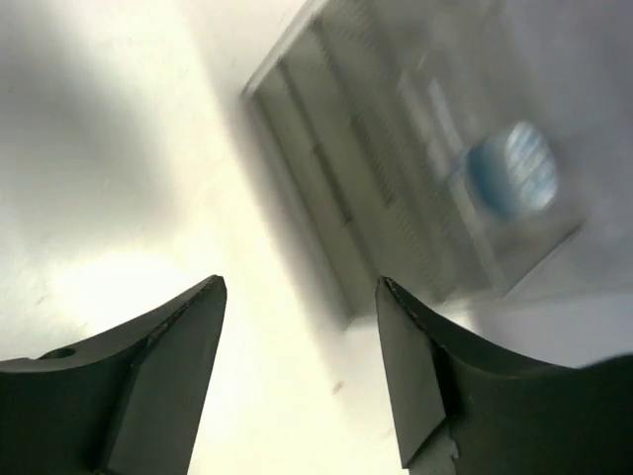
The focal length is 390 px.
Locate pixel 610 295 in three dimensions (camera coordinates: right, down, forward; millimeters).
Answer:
(287, 51, 374)

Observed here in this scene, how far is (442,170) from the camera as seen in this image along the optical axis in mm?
294

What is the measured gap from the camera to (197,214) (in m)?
0.32

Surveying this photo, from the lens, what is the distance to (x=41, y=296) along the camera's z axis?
0.792 feet

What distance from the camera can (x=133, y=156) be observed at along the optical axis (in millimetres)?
300

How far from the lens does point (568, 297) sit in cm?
40.3

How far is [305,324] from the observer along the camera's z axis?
1.160 feet

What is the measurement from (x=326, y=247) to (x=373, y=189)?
0.272 feet

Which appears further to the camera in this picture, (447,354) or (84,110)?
(84,110)

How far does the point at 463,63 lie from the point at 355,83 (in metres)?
0.17

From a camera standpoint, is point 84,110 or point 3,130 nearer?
point 3,130

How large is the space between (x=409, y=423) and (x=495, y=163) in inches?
8.65

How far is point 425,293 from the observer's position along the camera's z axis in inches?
11.40

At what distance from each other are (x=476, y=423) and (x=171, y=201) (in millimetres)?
292

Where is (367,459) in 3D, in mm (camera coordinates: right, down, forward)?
(47, 199, 355)

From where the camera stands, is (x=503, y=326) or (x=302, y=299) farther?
(x=503, y=326)

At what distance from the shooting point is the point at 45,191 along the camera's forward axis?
0.846ft
